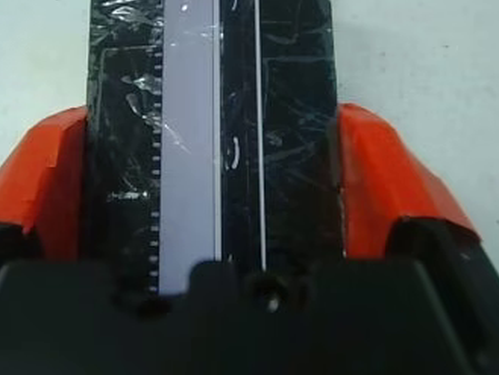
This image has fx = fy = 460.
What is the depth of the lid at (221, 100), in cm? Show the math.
Actual size ≈ 6.0 cm
Edge pixels: (88, 100), (335, 100)
Size in the image = 335 − 88 = 247 px
Distance from the camera = focal length × actual size / size in the image = 460 × 6.0 / 247 = 11.2 cm
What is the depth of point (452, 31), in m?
0.154
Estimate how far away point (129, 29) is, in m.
0.116
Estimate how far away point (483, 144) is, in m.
0.134
